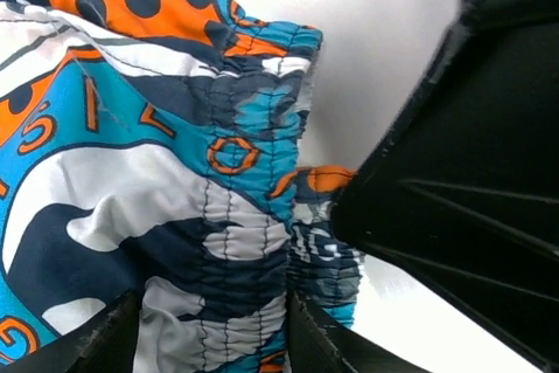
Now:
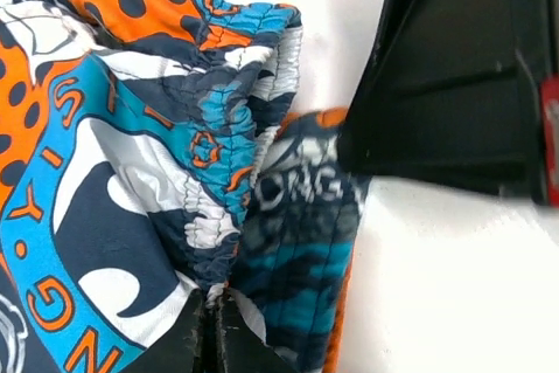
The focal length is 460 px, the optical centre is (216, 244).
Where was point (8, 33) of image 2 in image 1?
out of view
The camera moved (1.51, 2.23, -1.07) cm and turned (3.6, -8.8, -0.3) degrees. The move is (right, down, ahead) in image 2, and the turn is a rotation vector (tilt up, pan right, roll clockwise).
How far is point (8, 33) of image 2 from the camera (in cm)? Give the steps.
In image 1: out of view, so can't triangulate
Estimated depth ≈ 18.2 cm
